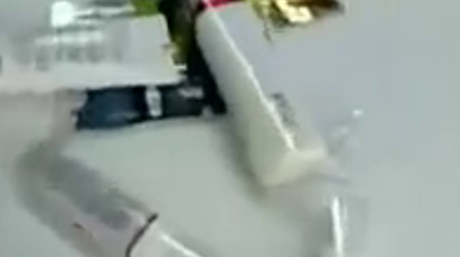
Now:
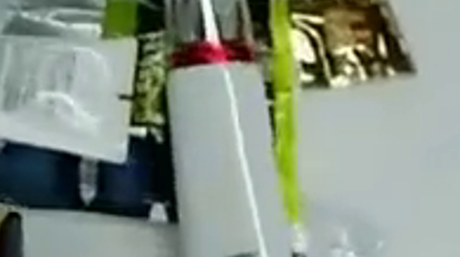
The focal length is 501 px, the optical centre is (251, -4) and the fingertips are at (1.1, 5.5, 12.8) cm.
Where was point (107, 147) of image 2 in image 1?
[164, 76]
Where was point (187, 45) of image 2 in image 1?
[205, 1]
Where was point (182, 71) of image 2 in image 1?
[207, 13]
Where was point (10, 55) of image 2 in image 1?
[84, 31]
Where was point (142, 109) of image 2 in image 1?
[180, 54]
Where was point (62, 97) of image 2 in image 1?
[126, 52]
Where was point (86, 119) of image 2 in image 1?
[145, 63]
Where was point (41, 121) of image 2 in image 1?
[117, 67]
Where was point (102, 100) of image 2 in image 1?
[152, 50]
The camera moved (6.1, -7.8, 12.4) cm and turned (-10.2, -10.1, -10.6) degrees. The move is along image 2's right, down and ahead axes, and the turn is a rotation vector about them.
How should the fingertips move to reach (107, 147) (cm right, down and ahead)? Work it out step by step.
Same point in image 1: (164, 76)
Lens distortion: large, but it has little effect on this depth
Without the rotation = (164, 76) rotated by (10.2, 10.1, 10.6) degrees = (249, -23)
Disparity in y = -23 − 147 = -170 px
Pixels from centre = -23 − (-4) = -19 px
Depth = (focal length × move down − pixels from centre × move ahead) ÷ disparity = (501 × (-7.8) − (-19) × 12.4) ÷ (-170) = (-3907.8 − (-235.6)) ÷ (-170) = -3672.2 ÷ (-170) = 21.6 cm
Right of the camera ≈ -6.6 cm
Down from the camera ≈ 6.9 cm
From the fingertips = (right, down, depth) − fingertips = (-6.6, 6.9, 21.6) − (1.1, 5.5, 12.8) = (-7.7, 1.4, 8.8) cm
Between the fingers? no
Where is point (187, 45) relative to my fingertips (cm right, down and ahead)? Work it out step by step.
Same point in image 1: (205, 1)
Lens distortion: small
Without the rotation = (205, 1) rotated by (10.2, 10.1, 10.6) degrees = (301, -89)
Disparity in y = -89 − 45 = -134 px
Pixels from centre = -89 − (-4) = -85 px
Depth = (focal length × move down − pixels from centre × move ahead) ÷ disparity = (501 × (-7.8) − (-85) × 12.4) ÷ (-134) = (-3907.8 − (-1054)) ÷ (-134) = -2853.8 ÷ (-134) = 21.3 cm
Right of the camera = (x − centre x) × depth ÷ focal length = (187 − 251) × 21.3 ÷ 501 = -2.7 cm
Down from the camera = (y − centre y) × depth ÷ focal length = (45 − (-4)) × 21.3 ÷ 501 = 2.1 cm
From the fingertips = (right, down, depth) − fingertips = (-2.7, 2.1, 21.3) − (1.1, 5.5, 12.8) = (-3.8, -3.4, 8.5) cm
Between the fingers? no
